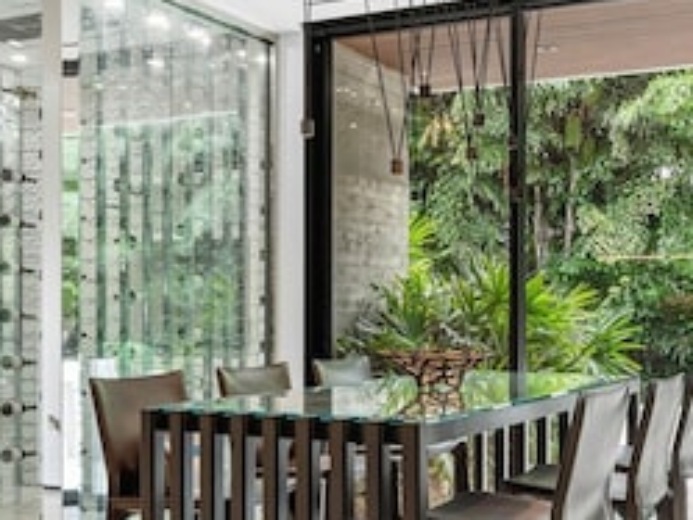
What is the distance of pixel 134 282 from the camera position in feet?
17.7

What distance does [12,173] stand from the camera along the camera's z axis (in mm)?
5187

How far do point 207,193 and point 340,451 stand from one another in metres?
3.57

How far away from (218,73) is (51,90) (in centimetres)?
127

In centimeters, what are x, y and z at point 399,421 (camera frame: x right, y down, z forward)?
(11, 34, 244)

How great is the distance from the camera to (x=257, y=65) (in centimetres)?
635

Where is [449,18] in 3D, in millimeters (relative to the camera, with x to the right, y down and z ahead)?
(443, -1047, 5196)

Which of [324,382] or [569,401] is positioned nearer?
[569,401]

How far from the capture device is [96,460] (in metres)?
5.13

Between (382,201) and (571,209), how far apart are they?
1.11 metres

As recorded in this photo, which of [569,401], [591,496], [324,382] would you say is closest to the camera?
[591,496]

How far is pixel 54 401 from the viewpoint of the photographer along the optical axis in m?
4.90

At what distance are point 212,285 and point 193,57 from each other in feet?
3.73

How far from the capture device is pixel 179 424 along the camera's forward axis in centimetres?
271

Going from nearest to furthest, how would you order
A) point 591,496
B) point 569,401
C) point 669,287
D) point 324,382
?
point 591,496
point 569,401
point 324,382
point 669,287

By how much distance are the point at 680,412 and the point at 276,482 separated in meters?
1.39

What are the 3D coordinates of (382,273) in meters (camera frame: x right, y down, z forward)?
(0.19, 0.08, 6.33)

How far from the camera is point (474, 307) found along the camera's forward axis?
5.90 m

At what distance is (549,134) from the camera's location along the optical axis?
5.83m

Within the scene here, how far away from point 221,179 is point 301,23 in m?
0.96

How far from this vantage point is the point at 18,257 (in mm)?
5157

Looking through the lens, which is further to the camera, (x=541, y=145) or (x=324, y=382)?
(x=541, y=145)

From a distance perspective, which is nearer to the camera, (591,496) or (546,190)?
(591,496)
